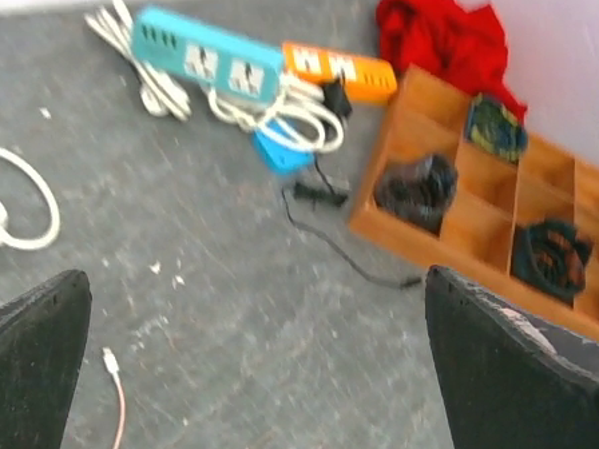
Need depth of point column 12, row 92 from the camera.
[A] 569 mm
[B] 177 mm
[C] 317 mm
[A]
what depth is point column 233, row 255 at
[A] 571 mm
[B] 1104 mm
[A]
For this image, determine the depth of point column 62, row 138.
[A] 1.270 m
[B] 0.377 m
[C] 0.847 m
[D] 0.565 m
[D]
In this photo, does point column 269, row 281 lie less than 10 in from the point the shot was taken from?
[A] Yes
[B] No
[B]
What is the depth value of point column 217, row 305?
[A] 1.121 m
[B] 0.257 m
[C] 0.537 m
[C]
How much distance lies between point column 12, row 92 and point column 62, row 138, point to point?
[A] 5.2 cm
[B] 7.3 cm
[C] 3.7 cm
[B]
